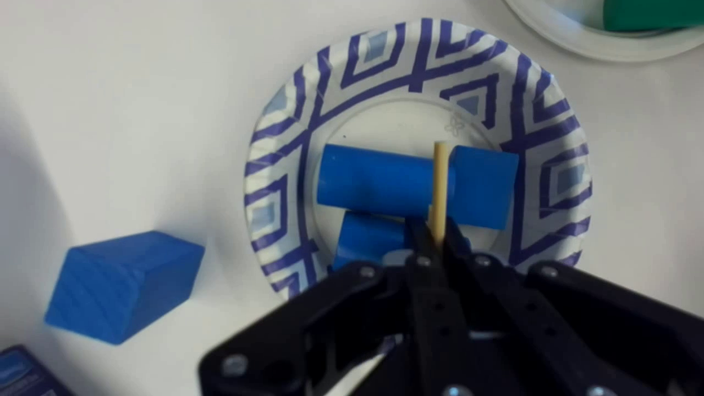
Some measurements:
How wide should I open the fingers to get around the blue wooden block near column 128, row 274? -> It measures about 5.3 cm.
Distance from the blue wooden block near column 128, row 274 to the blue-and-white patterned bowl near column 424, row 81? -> About 14.7 cm apart.
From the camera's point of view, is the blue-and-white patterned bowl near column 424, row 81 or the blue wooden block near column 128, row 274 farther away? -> The blue-and-white patterned bowl is the farther one.
